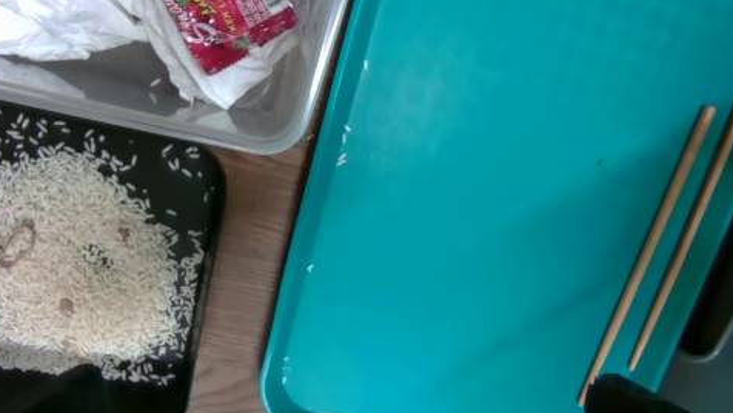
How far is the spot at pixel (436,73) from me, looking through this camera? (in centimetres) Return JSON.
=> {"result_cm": 32}
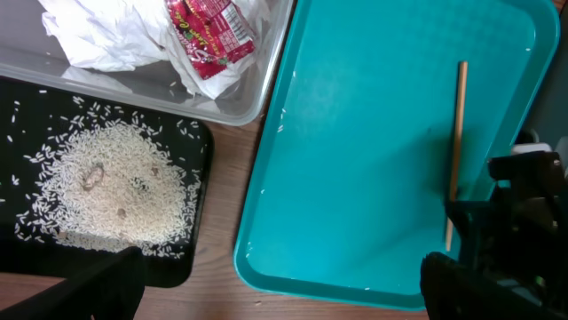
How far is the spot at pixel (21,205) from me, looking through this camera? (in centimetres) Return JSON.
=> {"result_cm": 30}
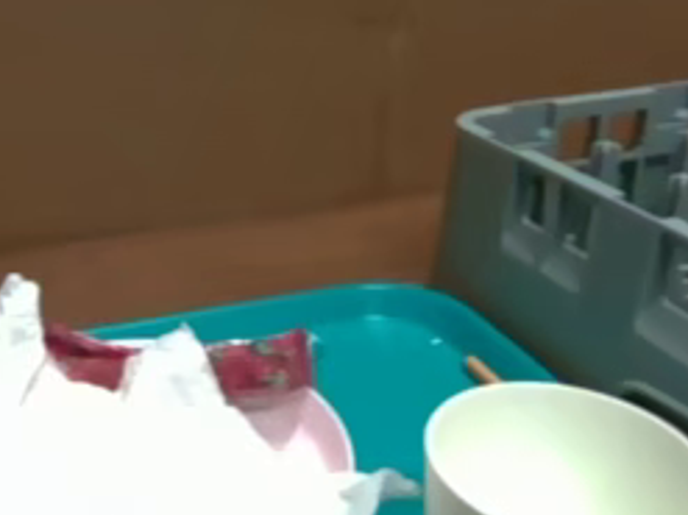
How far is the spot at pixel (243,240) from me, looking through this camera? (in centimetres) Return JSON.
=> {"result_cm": 62}
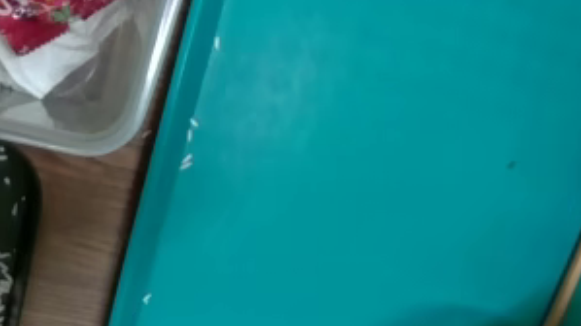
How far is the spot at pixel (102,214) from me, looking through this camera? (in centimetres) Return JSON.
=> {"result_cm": 31}
